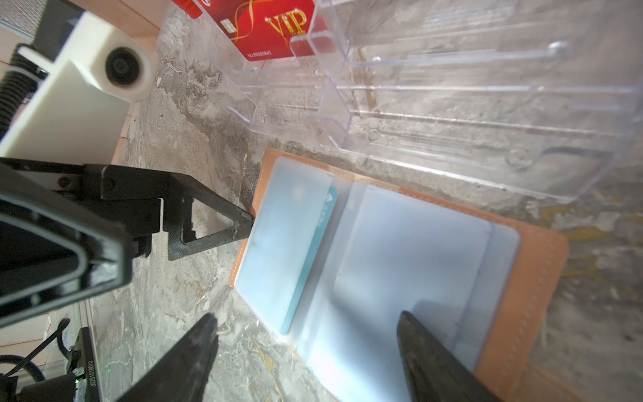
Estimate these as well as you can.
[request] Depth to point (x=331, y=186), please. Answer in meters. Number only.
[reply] 0.131
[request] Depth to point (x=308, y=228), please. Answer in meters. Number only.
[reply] 0.135
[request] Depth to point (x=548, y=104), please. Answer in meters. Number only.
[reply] 0.087
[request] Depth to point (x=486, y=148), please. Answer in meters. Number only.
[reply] 0.096
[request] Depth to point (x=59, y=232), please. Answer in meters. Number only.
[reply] 0.068
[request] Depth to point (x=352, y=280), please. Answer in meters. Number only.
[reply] 0.116
